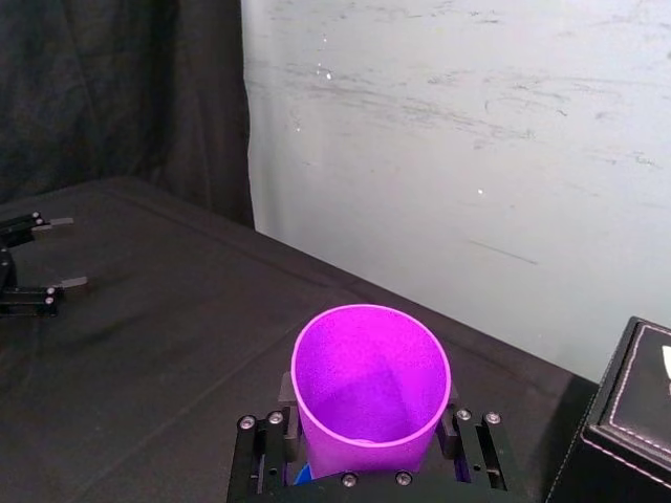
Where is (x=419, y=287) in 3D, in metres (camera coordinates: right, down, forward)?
(0.156, 0.057, 0.801)

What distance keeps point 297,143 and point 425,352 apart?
76.1 centimetres

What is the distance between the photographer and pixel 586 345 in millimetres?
623

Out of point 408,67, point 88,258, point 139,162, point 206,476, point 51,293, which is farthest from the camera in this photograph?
point 139,162

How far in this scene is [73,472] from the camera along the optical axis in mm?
296

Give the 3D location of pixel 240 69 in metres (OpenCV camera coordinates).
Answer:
(-0.184, -0.351, 0.764)

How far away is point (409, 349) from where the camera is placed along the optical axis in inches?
6.86

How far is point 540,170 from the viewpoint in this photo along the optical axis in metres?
0.569

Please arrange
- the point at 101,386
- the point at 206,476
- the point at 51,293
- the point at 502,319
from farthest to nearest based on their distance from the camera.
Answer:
1. the point at 502,319
2. the point at 101,386
3. the point at 51,293
4. the point at 206,476

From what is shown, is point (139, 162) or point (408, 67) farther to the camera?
point (139, 162)

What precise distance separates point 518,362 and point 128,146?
767mm

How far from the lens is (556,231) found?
0.586 metres

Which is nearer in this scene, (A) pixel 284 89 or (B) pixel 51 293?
(B) pixel 51 293

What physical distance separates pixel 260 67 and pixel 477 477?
2.886 ft

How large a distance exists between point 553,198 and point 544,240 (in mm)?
65

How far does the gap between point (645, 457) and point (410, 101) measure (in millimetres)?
574

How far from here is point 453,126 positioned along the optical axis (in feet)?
2.062

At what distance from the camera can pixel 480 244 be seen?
67.5 cm

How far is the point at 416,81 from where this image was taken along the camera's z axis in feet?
2.099

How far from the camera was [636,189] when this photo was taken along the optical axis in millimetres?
503

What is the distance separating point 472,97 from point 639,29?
0.656ft

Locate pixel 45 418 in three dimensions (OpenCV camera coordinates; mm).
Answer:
(-241, 132, 335)

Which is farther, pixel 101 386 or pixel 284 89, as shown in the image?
pixel 284 89
